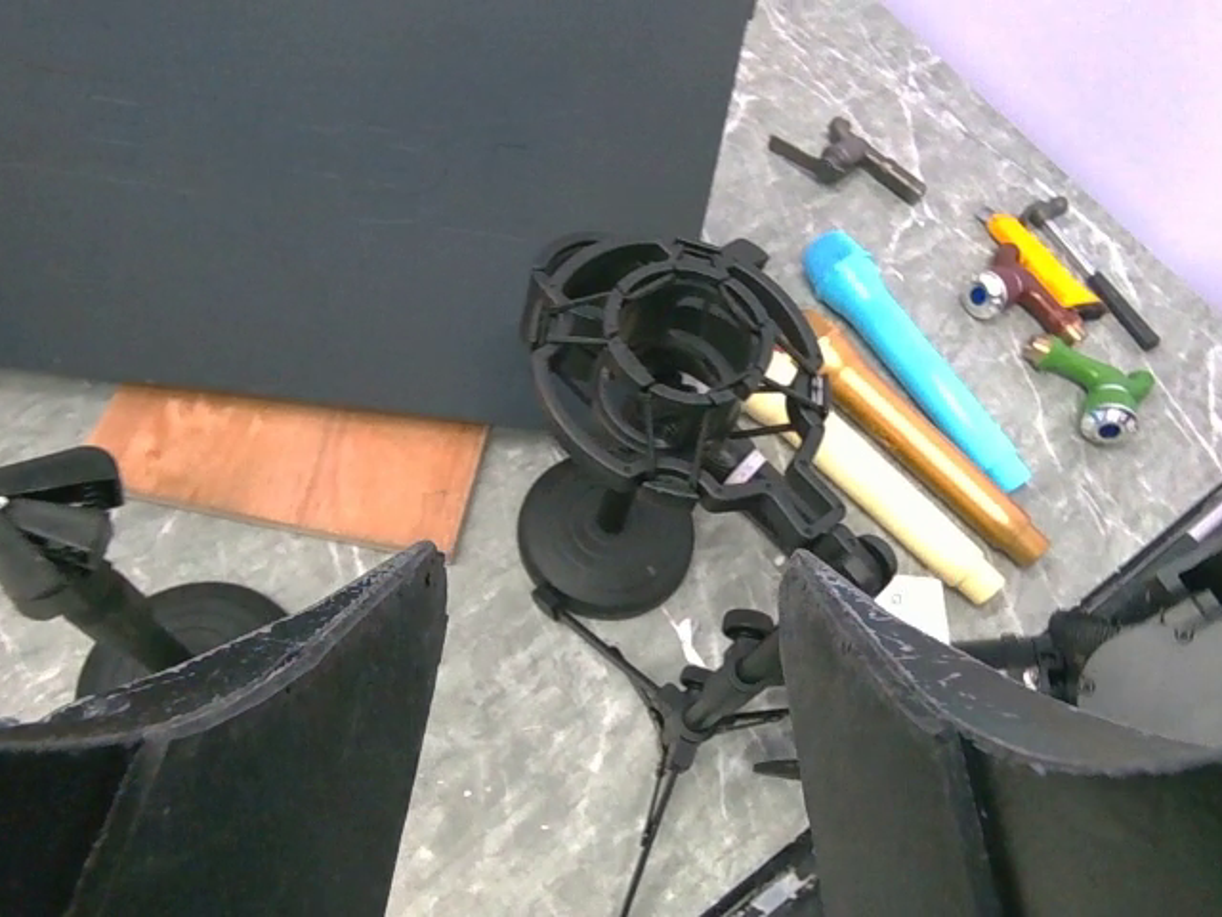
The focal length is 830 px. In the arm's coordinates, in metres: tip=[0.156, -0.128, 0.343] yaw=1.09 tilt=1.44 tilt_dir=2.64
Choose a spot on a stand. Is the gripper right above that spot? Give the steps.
Stand: pixel (27, 511)
Going straight down, the gripper lands at: (509, 820)
Offset right in the picture ≈ -0.160 m
Offset up in the picture ≈ 0.050 m
Picture right, in the arm's axes = (cos(yaw), sin(yaw)) = (cos(1.09), sin(1.09)) = (0.462, 0.887)
Picture up, in the arm's axes = (-sin(yaw), cos(yaw)) = (-0.887, 0.462)
Move = offset right · picture right + offset up · picture up = -0.160 · (0.462, 0.887) + 0.050 · (-0.887, 0.462) = (-0.118, -0.119) m
New position = tip + move = (0.156, -0.128) + (-0.118, -0.119) = (0.038, -0.247) m
Length of the move = √((-0.118)² + (-0.119)²) = 0.168 m
Lined up (within 0.02 m)? 0.168 ≥ 0.02, so no
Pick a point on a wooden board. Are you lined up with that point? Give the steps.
Wooden board: pixel (354, 476)
Going straight down, the gripper lands at: (509, 820)
Offset right in the picture ≈ -0.110 m
Offset up in the picture ≈ 0.184 m
Picture right, in the arm's axes = (cos(yaw), sin(yaw)) = (cos(1.09), sin(1.09)) = (0.462, 0.887)
Picture up, in the arm's axes = (-sin(yaw), cos(yaw)) = (-0.887, 0.462)
Move = offset right · picture right + offset up · picture up = -0.110 · (0.462, 0.887) + 0.184 · (-0.887, 0.462) = (-0.214, -0.013) m
New position = tip + move = (0.156, -0.128) + (-0.214, -0.013) = (-0.058, -0.141) m
Length of the move = √((-0.214)² + (-0.013)²) = 0.214 m
Lined up (within 0.02 m)? 0.214 ≥ 0.02, so no
